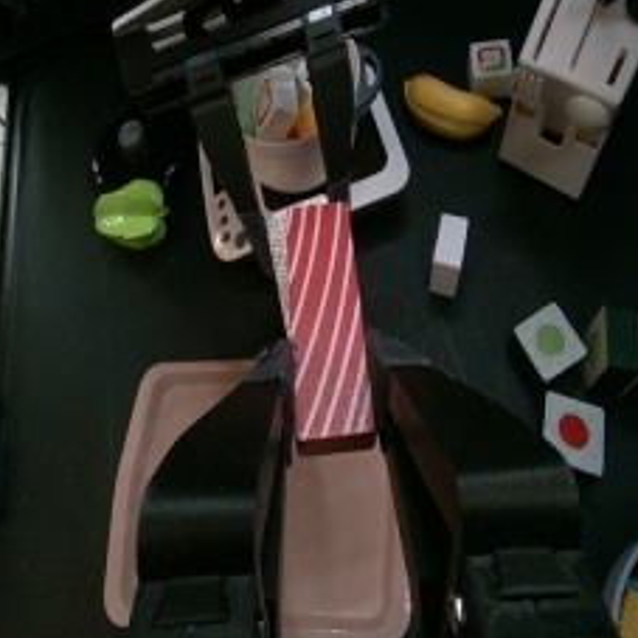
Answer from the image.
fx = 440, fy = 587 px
Q: Which half of the photo, left or right, would you crop off to get rid of the white knife block at (x=583, y=60)?
A: right
Q: If this photo were flipped top-to-bottom, on which side of centre would the green pepper at (x=133, y=215) be: right or left?
A: left
Q: If a bug swapped left and right in a detector, which object would it wrongly call the left one, the green pepper at (x=133, y=215) or the white knife block at (x=583, y=60)?
A: the white knife block
Q: Using screen coordinates where y increases downward, is the dy needed to move a cursor from the banana to the green pepper at (x=133, y=215) positive or negative?
A: positive
Q: Pulling a blind down over this picture from the top, which disappears first: the white knife block at (x=583, y=60) or the green pepper at (x=133, y=215)?
A: the white knife block
